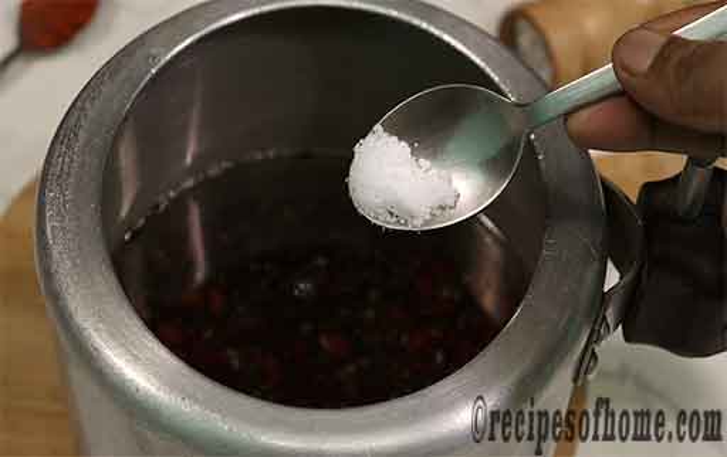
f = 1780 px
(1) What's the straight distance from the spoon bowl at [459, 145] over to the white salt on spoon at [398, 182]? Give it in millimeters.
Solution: Looks like 20 millimeters.
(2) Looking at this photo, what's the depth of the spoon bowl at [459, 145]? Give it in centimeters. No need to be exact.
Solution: Its depth is about 45 centimeters.
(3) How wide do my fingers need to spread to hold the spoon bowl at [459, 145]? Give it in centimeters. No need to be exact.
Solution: I'd estimate 3 centimeters.
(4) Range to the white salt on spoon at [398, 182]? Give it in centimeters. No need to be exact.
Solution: The depth is 45 centimeters.
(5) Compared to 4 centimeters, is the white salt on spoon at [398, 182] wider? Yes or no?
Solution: No
